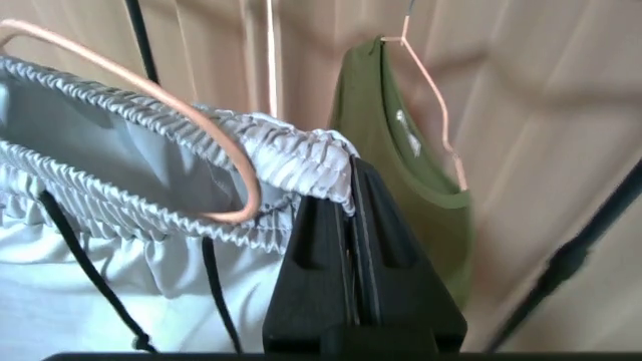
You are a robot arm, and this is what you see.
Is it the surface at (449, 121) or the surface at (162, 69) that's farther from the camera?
The surface at (162, 69).
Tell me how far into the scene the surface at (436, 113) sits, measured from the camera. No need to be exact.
547 mm.
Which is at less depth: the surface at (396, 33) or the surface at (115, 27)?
The surface at (396, 33).
